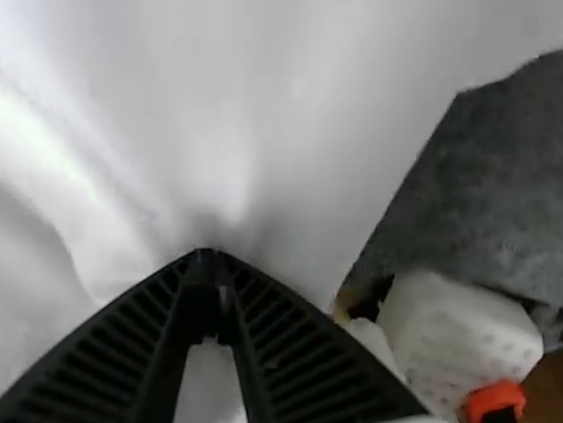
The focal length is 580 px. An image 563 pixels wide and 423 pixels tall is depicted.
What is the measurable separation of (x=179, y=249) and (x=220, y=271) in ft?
0.077

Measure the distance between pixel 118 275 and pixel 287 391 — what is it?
7.5 cm

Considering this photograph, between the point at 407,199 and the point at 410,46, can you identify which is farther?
the point at 407,199

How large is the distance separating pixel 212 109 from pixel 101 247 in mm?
48

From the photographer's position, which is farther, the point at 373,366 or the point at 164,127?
the point at 164,127

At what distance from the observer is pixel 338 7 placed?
0.125m

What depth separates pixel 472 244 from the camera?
0.598 feet

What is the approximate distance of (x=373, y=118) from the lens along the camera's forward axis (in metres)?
0.142

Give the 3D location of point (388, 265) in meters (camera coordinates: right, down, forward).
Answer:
(0.033, 0.016, 0.182)

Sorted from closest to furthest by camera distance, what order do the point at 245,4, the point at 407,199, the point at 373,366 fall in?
1. the point at 373,366
2. the point at 245,4
3. the point at 407,199

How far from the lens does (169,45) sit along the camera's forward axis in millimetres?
124

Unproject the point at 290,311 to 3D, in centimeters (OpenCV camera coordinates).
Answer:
(0.2, 1.8, 10.9)

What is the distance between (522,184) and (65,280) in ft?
0.426

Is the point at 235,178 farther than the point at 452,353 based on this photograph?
No

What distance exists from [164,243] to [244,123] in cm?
3.7

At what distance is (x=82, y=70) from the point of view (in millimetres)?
124

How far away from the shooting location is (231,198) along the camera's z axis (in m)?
0.142

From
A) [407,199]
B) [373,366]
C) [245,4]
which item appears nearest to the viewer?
[373,366]

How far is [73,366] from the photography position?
0.306 ft

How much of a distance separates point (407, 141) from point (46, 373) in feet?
0.334

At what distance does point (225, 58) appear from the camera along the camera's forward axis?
0.127 metres

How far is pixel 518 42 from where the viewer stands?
14.0 centimetres

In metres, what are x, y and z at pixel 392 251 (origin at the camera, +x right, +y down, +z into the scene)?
(0.033, 0.012, 0.178)
